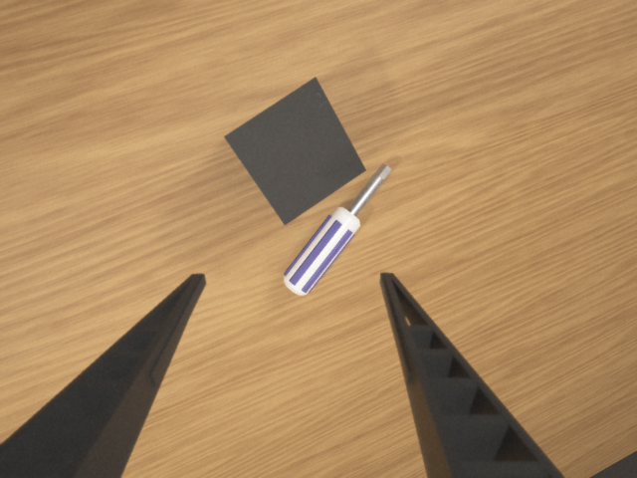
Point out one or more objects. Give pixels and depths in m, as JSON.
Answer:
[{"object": "cube", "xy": [297, 151], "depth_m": 0.181}, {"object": "screwdriver", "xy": [330, 239], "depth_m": 0.237}]

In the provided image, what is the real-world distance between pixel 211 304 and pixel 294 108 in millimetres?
154

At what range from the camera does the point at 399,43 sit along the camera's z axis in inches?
9.22

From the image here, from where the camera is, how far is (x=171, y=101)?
0.210 meters

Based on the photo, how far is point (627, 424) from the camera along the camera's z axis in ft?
1.389

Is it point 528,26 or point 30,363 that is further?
point 528,26

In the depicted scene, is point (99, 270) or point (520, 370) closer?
point (99, 270)

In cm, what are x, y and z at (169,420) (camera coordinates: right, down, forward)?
(-11.8, 14.4, 26.8)

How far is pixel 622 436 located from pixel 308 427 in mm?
422

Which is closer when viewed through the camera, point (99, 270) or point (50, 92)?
point (50, 92)

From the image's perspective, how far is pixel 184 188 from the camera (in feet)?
0.739

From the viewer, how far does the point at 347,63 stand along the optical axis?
22.9 cm

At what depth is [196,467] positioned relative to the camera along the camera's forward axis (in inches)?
11.25

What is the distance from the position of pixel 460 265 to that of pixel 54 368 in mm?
323

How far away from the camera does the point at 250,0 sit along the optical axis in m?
0.206

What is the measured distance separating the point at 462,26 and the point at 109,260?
0.295 meters

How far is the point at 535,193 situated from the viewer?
0.296 meters

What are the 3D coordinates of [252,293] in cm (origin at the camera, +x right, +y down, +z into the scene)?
(-5.0, 4.1, 25.7)
